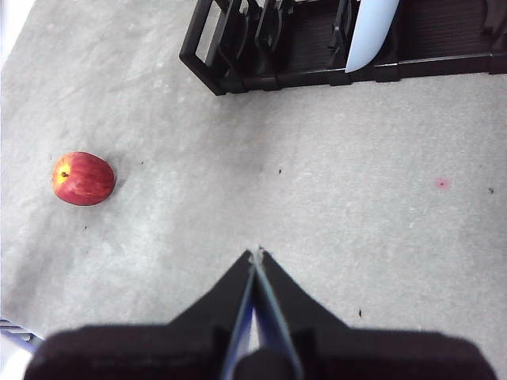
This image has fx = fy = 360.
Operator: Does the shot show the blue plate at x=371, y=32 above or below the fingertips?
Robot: In the shot, the blue plate at x=371, y=32 is above the fingertips.
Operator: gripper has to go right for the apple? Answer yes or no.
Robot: No
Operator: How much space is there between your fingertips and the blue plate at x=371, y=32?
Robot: roughly 22.0 cm
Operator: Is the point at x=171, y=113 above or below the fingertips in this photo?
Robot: The point at x=171, y=113 appears above the fingertips in the photo.
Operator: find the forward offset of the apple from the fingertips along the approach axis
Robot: That'd be 32.0 cm.
